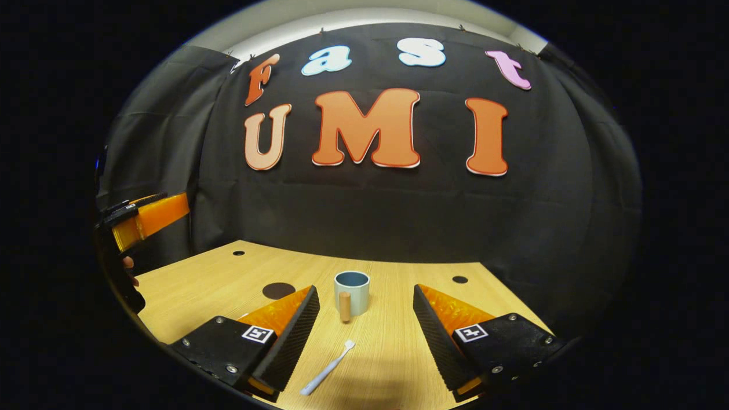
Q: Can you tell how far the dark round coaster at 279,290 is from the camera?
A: about 16.0 inches
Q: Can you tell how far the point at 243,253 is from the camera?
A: about 25.2 inches
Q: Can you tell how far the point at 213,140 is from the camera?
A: about 27.4 inches
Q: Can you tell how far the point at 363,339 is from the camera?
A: about 10.0 inches
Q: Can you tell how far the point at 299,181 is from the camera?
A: about 27.0 inches
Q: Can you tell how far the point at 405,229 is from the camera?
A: about 25.2 inches
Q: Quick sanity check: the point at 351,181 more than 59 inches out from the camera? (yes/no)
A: no
